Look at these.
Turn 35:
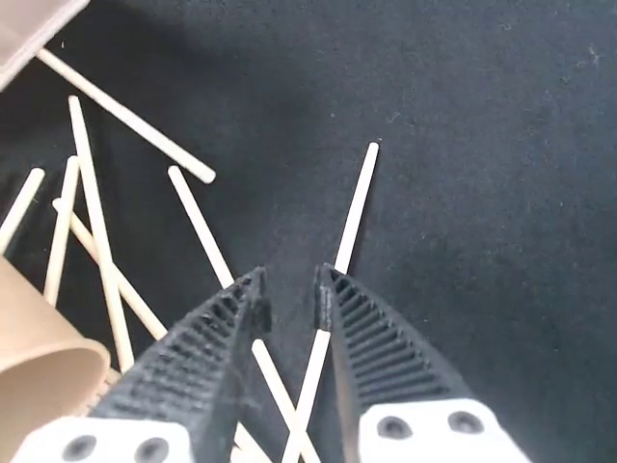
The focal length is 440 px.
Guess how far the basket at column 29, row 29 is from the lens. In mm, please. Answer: 240
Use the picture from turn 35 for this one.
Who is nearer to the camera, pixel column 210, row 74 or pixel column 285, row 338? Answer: pixel column 285, row 338
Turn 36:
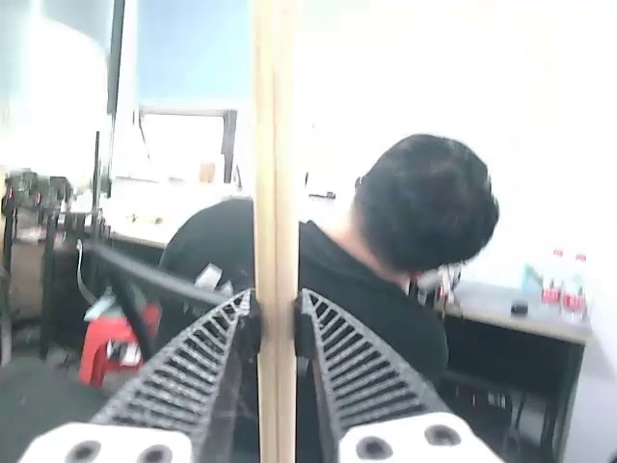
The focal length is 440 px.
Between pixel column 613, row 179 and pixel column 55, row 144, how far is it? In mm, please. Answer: 2078
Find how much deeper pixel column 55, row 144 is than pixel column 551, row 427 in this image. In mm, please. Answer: 686
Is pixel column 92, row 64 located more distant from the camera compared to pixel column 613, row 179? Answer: yes
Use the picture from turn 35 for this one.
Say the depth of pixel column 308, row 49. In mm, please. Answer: 235
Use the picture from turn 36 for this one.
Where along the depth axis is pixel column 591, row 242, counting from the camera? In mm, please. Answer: 1274
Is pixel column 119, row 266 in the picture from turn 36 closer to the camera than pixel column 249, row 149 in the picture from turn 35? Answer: no
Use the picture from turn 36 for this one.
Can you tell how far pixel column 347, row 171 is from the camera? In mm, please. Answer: 1600
